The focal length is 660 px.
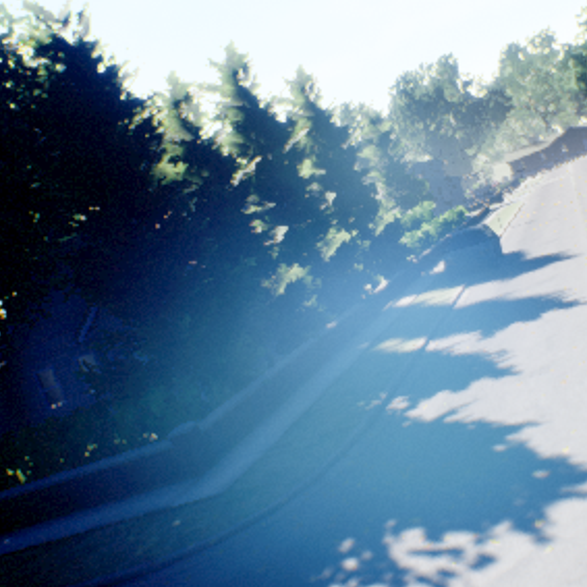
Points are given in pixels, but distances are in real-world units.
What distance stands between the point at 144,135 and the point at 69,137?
5.17 feet

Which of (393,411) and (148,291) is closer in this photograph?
(393,411)

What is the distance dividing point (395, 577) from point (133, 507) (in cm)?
736

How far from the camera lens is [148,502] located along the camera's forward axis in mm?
12816

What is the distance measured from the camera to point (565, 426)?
8216 millimetres

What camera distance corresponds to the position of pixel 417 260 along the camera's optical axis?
3114 cm

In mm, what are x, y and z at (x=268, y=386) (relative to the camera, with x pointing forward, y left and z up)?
(16225, 482, -2127)

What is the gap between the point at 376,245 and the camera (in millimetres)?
28707

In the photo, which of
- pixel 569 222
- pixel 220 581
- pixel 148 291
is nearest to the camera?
pixel 220 581

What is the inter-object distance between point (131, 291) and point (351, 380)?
5.21 m

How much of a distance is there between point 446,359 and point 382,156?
2464 inches

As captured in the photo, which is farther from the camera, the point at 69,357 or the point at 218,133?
the point at 69,357

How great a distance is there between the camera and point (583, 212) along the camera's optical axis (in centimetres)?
2995

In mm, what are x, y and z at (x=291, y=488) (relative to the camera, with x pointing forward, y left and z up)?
(10231, -43, -2811)

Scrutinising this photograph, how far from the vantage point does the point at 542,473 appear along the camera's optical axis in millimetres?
7307

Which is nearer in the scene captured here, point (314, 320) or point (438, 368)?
point (438, 368)

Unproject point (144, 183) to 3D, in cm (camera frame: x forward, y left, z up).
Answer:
(1611, 340, 264)

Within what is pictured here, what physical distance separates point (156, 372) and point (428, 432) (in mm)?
7323

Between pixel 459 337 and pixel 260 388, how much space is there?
15.7 feet

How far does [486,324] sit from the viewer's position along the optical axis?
15.7 m

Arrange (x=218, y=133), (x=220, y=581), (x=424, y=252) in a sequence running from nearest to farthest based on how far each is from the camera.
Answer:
(x=220, y=581), (x=218, y=133), (x=424, y=252)

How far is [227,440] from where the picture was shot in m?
14.2

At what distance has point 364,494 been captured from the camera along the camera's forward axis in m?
9.02
